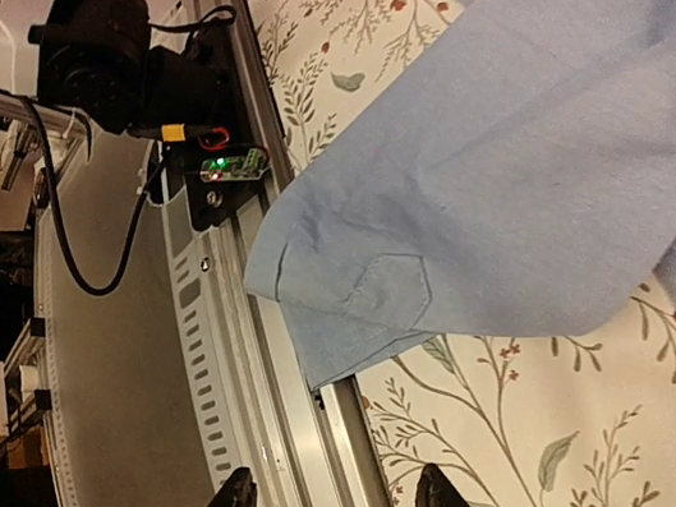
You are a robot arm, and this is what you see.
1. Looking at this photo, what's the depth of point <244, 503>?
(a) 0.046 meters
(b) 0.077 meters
b
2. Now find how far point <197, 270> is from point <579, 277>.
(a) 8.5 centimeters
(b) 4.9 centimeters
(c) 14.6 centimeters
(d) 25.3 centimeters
d
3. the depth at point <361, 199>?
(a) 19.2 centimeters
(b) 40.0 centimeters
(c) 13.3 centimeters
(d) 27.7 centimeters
a
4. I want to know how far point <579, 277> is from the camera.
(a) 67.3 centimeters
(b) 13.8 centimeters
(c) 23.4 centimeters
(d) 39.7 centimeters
b
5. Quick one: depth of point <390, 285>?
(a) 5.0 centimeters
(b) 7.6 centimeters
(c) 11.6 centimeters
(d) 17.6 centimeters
d
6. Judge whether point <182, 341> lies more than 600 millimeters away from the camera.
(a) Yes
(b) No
b
